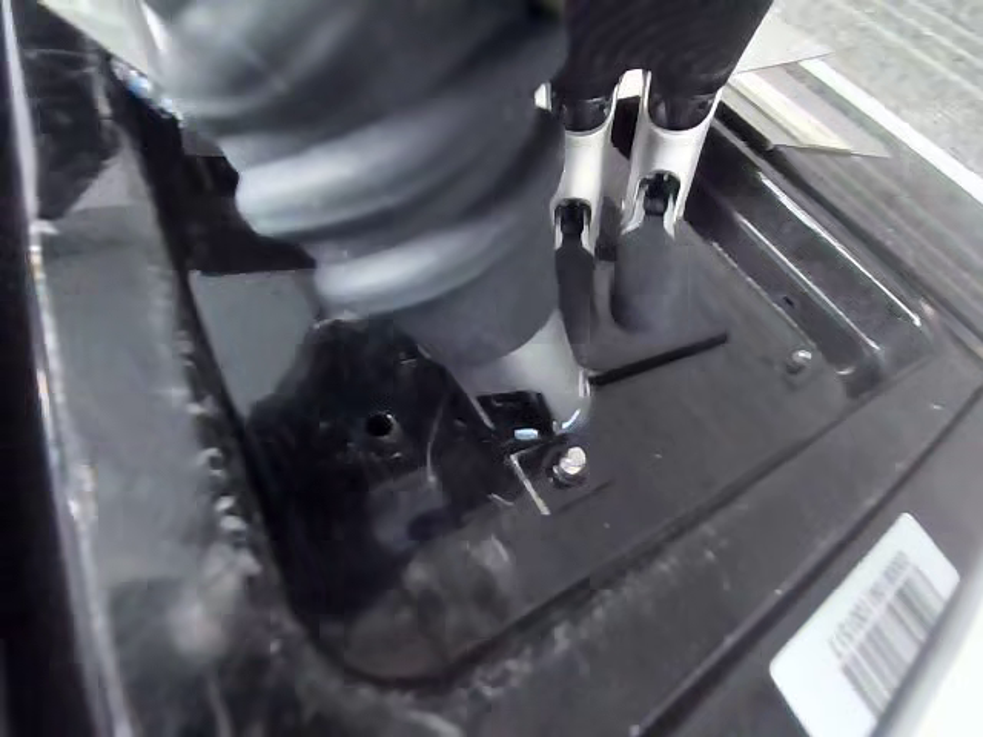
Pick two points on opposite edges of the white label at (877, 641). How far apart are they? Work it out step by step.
True size ≈ 1.9 cm
Endpoints: (828, 597), (909, 670)
Size in the image = sqrt((909 - 828)^2 + (670 - 597)^2) = 109 px
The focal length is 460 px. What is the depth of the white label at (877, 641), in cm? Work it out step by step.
Distance = focal length * true size / size in the image = 460 * 1.9 / 109 = 8.0 cm
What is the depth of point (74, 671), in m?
0.041
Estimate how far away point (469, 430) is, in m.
0.092
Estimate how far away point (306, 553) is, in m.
0.077
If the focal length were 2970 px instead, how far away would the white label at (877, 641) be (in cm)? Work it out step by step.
Distance = focal length * true size / size in the image = 2970 * 1.9 / 109 = 51.8 cm
